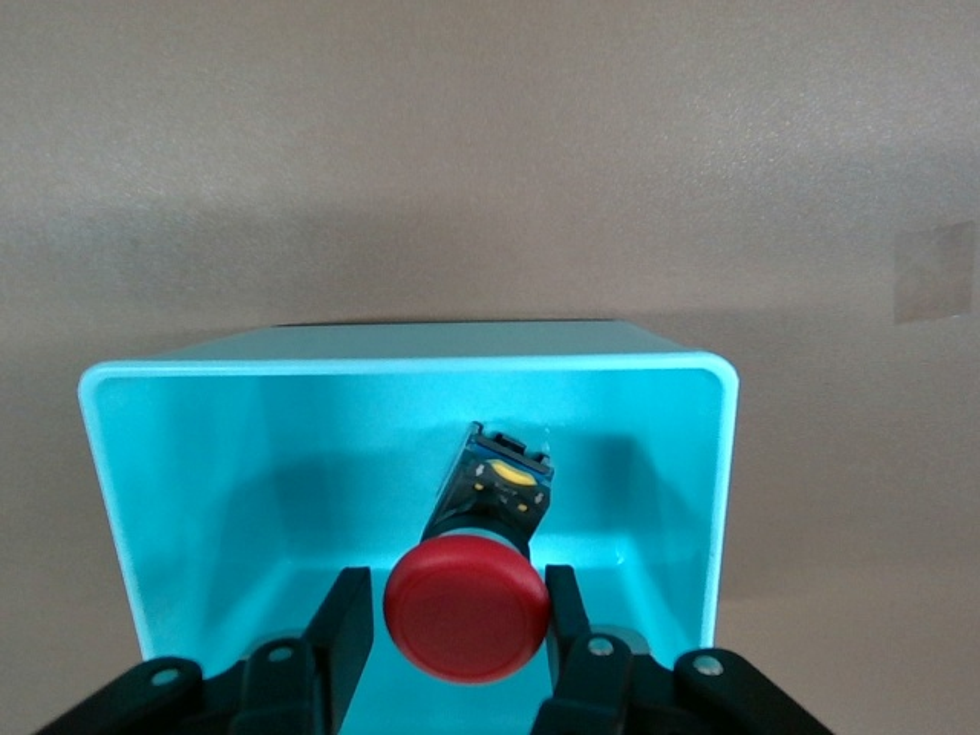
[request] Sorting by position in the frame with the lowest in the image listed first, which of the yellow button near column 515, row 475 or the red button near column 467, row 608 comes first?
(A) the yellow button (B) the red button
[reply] (B) the red button
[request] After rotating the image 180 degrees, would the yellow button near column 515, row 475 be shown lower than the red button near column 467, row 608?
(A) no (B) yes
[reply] (B) yes
